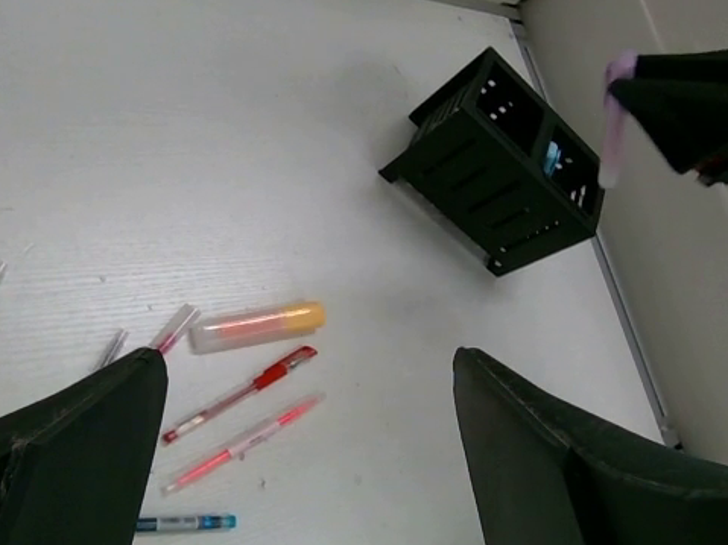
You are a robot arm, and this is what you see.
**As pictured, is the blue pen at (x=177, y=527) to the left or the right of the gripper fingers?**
Left

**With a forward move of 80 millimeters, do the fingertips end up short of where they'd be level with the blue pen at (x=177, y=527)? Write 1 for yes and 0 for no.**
0

